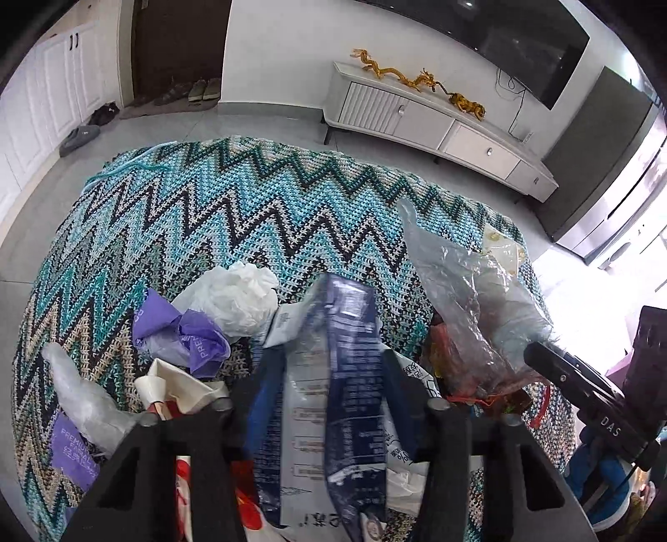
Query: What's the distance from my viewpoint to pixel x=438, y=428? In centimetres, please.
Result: around 6.4 cm
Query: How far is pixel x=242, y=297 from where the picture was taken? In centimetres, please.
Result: around 13.9 cm
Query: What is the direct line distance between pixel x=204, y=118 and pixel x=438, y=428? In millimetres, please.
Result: around 1635 mm
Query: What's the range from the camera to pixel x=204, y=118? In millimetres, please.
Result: around 1096 mm
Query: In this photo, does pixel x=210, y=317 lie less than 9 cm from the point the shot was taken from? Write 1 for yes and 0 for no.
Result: 0
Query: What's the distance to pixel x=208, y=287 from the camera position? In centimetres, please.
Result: around 14.6 cm
